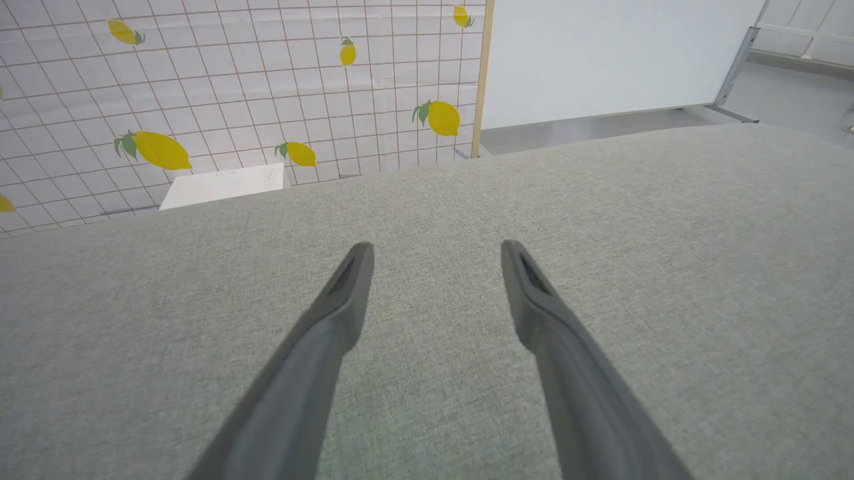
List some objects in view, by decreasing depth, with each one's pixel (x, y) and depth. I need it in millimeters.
- white board: [549, 60], 958 mm
- white board: [193, 189], 634 mm
- lemon print curtain: [104, 103], 543 mm

